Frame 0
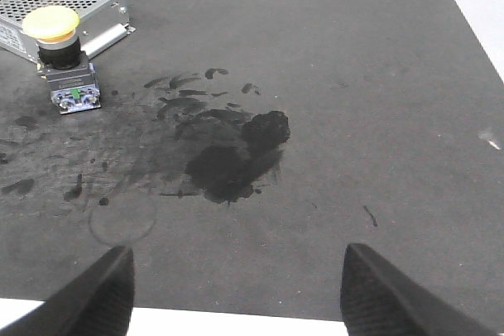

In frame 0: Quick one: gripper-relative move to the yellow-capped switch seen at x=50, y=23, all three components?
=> 13.1 centimeters to the left / 6.5 centimeters up / 21.1 centimeters forward
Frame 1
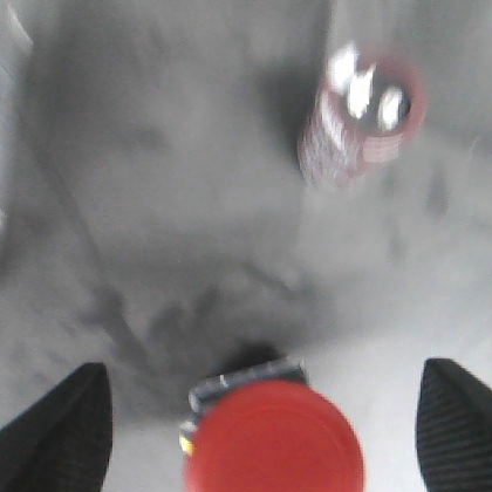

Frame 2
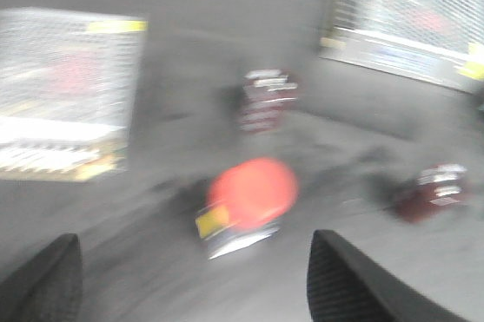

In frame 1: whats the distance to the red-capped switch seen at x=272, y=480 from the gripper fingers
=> roughly 2.2 centimeters
